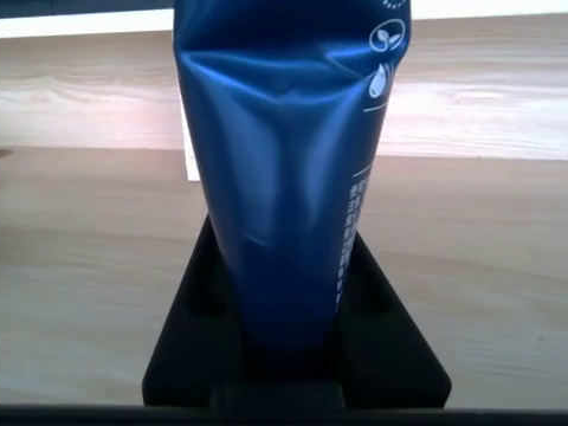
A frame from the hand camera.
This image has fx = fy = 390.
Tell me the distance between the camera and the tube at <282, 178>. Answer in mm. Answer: approx. 57 mm
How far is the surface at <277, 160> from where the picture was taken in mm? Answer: approx. 56 mm
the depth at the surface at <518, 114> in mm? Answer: approx. 434 mm
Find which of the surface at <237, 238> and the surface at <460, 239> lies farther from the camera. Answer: the surface at <460, 239>
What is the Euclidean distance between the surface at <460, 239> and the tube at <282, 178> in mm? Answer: approx. 274 mm
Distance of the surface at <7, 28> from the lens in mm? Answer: approx. 418 mm
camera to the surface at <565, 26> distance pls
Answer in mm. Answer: approx. 390 mm
